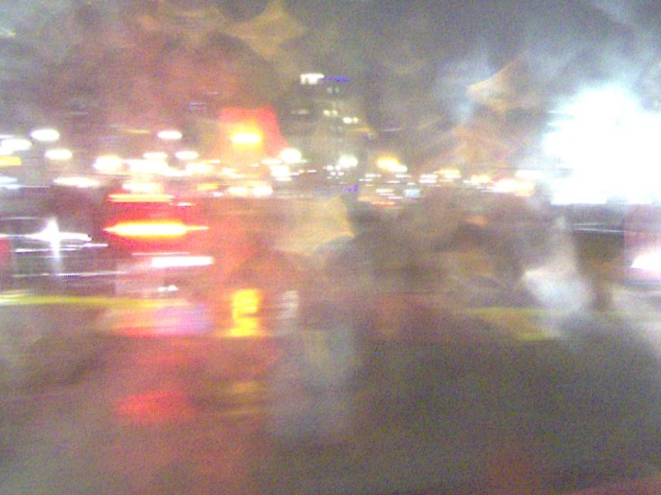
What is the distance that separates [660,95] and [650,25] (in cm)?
81

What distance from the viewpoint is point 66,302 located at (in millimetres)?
10767

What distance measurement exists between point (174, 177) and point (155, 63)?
2432cm

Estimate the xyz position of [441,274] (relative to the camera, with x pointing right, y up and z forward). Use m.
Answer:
(1.88, -0.43, 15.13)

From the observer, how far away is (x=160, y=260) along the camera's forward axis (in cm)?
1270

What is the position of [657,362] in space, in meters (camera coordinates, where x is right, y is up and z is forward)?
(2.68, -0.90, 7.28)

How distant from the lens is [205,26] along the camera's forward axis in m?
64.6

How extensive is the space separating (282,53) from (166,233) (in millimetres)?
8047

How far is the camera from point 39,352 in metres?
7.35

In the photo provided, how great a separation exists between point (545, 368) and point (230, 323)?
337 cm

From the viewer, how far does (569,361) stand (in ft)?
24.9

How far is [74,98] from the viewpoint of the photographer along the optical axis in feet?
139

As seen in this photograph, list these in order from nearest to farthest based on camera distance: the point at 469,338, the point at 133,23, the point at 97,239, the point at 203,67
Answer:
the point at 469,338
the point at 97,239
the point at 133,23
the point at 203,67

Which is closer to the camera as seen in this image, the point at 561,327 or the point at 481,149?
the point at 561,327

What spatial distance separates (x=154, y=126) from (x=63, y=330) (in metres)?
48.8

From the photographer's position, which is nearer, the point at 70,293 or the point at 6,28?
the point at 70,293

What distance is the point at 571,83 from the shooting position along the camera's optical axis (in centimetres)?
1751

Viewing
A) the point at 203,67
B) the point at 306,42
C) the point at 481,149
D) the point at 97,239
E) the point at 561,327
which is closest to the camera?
the point at 306,42

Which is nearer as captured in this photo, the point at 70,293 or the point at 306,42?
the point at 306,42

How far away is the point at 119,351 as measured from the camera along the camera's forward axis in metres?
7.68

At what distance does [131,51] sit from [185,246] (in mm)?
33540

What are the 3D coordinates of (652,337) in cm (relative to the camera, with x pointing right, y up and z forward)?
(299, -80, 826)

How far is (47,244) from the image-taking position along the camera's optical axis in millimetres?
13221
